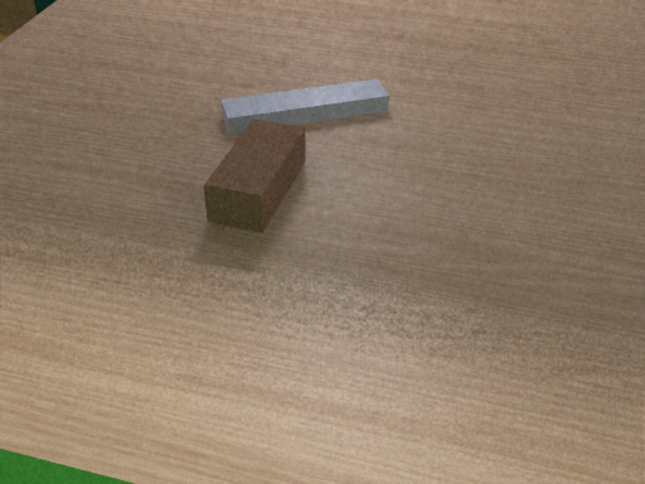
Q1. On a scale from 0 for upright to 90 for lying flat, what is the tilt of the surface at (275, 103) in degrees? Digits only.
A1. 90

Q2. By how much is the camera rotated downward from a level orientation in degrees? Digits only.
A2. 39

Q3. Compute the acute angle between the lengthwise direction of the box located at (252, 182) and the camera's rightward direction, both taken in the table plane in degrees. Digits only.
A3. 72

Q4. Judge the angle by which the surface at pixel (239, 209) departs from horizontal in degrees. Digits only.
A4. 90

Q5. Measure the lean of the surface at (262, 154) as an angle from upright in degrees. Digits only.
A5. 90

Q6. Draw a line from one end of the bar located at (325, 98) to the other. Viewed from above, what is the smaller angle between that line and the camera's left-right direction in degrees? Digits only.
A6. 16

